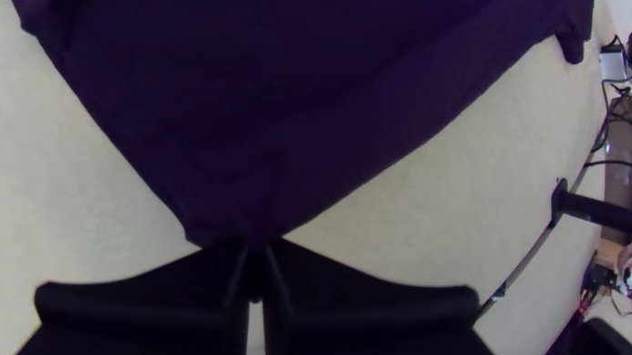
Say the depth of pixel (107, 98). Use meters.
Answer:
approx. 0.138 m
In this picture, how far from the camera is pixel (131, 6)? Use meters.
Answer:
approx. 0.131 m
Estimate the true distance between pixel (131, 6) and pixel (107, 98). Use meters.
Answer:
approx. 0.053 m
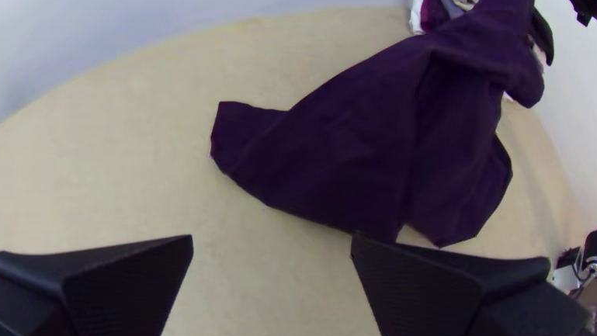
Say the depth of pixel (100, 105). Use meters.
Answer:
approx. 0.275 m
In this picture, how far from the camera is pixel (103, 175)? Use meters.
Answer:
approx. 0.241 m
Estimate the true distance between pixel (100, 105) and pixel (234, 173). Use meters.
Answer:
approx. 0.216 m
